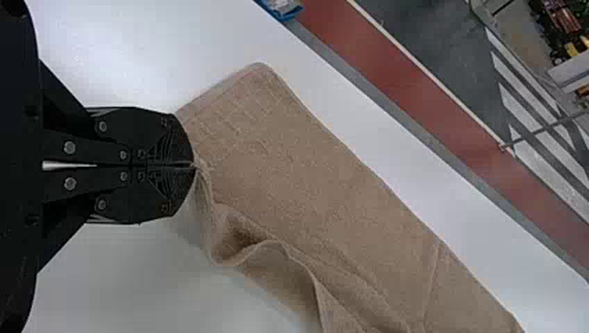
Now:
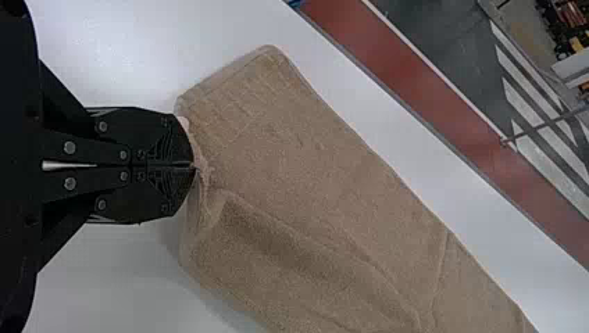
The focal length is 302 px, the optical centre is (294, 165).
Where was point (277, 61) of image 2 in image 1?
[266, 78]
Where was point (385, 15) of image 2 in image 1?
[380, 24]
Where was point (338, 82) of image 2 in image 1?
[328, 96]
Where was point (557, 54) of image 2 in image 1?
[553, 60]
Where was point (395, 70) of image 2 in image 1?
[391, 77]
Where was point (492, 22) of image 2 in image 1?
[487, 29]
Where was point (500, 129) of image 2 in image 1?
[498, 135]
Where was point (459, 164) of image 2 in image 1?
[451, 174]
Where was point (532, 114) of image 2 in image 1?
[530, 119]
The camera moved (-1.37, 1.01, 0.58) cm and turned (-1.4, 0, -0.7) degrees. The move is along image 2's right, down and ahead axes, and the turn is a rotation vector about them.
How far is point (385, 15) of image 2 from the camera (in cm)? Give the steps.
In image 1: (380, 24)
Lens distortion: small
Corrected for the turn = (380, 24) rotated by (1.4, 0, 0.7) degrees = (383, 16)
Shift in x = 383 - 385 = -2 px, too small to triangulate
Depth by eye ≈ 283.3 cm
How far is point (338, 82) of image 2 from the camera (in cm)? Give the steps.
In image 1: (328, 96)
Lens distortion: small
Corrected for the turn = (328, 96) rotated by (1.4, 0, 0.7) degrees = (329, 89)
Shift in x = 329 - 338 = -9 px, too small to triangulate
Depth by eye ≈ 49.3 cm
